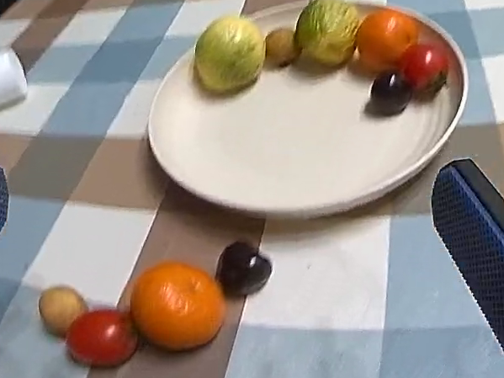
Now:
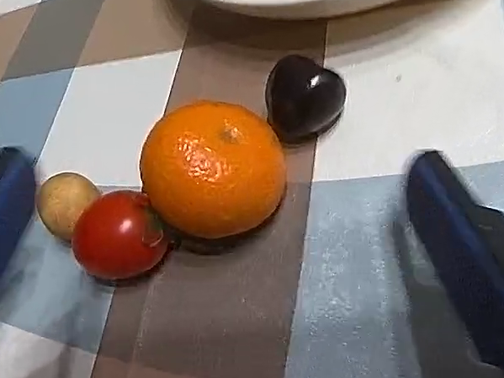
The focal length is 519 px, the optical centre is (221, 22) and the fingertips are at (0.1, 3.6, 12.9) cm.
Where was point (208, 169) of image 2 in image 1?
[180, 306]
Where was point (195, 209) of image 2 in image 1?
[166, 329]
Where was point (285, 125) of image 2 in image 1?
[227, 286]
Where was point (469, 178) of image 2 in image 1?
[342, 337]
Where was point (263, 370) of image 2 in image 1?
out of view
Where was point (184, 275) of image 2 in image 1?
[144, 368]
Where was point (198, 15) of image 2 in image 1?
[172, 189]
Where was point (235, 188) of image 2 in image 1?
[193, 320]
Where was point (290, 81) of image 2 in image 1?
[235, 258]
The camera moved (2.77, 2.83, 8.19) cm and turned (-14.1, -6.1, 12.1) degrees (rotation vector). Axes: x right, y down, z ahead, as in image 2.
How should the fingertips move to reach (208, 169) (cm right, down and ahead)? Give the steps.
Match in image 1: (180, 306)
Lens distortion: large, but it mostly cancels out here
Without the rotation = (180, 306) rotated by (14.1, 6.1, -12.1) degrees = (279, 155)
Shift in x = 279 - 208 = 71 px
Pixels from centre = 279 - 221 = 58 px
Depth = (focal length * move right - pixels from centre * move ahead) / shift = (519 * 2.77 - 58 * 8.19) / 71 = (1437.63 - 475.02) / 71 = 962.61 / 71 = 13.6 cm
Right of the camera ≈ -0.3 cm
Down from the camera ≈ 4.0 cm
From the fingertips = (right, down, depth) - fingertips = (-0.3, 4.0, 13.6) - (0.1, 3.6, 12.9) = (-0.4, 0.4, 0.7) cm
Would closing now pinch that exact spot? maybe
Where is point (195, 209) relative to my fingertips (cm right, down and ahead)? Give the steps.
Match in image 1: (166, 329)
Lens distortion: large, but it mostly cancels out here
Without the rotation = (166, 329) rotated by (14.1, 6.1, -12.1) degrees = (270, 175)
Shift in x = 270 - 195 = 75 px
Pixels from centre = 270 - 221 = 49 px
Depth = (focal length * move right - pixels from centre * move ahead) / shift = (519 * 2.77 - 49 * 8.19) / 75 = (1437.63 - 401.31) / 75 = 1036.32 / 75 = 13.8 cm
Right of the camera ≈ -0.7 cm
Down from the camera ≈ 5.2 cm
From the fingertips = (right, down, depth) - fingertips = (-0.7, 5.2, 13.8) - (0.1, 3.6, 12.9) = (-0.8, 1.6, 0.9) cm
Would closing now pinch that exact spot? maybe
